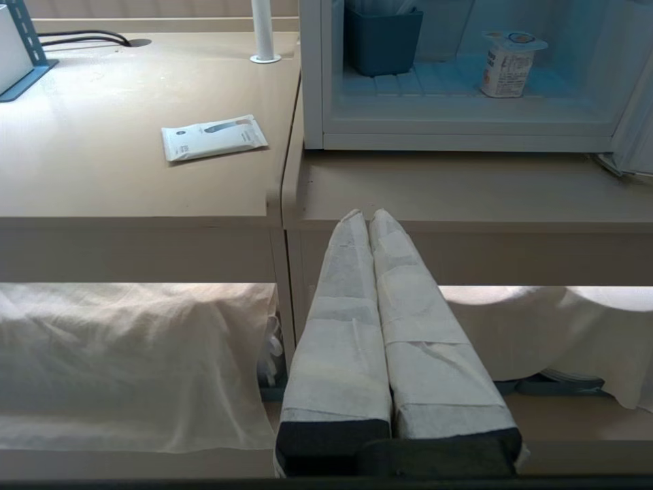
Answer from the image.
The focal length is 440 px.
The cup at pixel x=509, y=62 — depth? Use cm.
50.8 cm
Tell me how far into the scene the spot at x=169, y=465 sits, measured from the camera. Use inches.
32.5 in
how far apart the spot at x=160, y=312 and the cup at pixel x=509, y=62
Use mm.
628 mm
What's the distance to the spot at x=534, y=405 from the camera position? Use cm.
81.5 cm
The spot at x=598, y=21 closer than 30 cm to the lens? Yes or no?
no
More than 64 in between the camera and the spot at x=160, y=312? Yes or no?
no
